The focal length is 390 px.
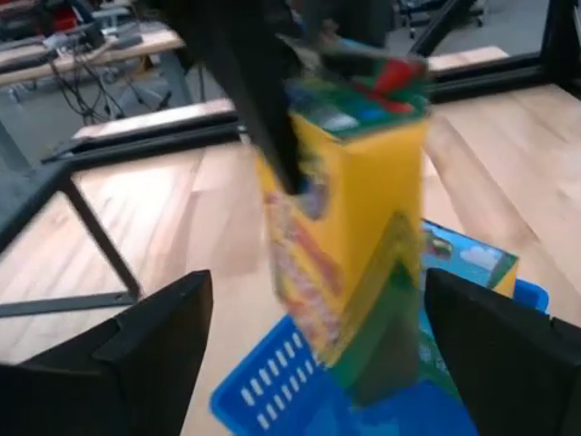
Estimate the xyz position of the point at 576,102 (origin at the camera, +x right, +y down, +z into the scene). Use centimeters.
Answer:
(34.0, -13.7, 46.7)

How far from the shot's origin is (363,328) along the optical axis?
4.39 inches

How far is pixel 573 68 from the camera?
1.611 ft

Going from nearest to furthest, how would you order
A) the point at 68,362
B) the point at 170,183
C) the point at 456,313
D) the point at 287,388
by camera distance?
the point at 68,362 < the point at 456,313 < the point at 287,388 < the point at 170,183

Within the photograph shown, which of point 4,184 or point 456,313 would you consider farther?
point 4,184

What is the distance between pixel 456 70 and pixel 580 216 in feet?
1.035

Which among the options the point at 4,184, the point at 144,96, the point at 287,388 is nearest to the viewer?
the point at 287,388

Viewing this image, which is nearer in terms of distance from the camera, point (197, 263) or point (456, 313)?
point (456, 313)

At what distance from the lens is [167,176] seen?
0.529m

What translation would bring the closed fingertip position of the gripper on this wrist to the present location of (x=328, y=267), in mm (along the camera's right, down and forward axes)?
(2, -6, 2)

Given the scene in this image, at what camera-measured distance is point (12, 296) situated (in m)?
0.392

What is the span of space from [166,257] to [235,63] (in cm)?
31.6

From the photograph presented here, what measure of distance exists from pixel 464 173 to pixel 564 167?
90mm

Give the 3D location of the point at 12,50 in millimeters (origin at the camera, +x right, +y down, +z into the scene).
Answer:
(-1526, -920, 2119)

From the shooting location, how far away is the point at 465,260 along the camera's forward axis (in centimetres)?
17.0

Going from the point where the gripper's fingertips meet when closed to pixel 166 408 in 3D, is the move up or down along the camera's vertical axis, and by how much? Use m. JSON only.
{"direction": "down", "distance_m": 0.017}

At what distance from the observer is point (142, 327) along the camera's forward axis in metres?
0.071

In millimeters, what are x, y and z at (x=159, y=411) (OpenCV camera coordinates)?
(-25, 36, 72)

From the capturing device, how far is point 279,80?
110 mm

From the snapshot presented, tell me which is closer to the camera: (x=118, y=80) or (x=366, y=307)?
(x=366, y=307)

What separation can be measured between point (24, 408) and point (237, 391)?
0.176 meters

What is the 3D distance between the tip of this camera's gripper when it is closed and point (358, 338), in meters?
0.019

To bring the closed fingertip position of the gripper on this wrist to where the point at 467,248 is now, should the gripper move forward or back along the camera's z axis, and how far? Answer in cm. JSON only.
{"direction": "forward", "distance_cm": 6.2}

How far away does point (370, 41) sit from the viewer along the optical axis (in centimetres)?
12.1

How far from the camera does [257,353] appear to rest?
8.35 inches

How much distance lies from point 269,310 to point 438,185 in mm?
213

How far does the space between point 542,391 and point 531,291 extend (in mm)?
160
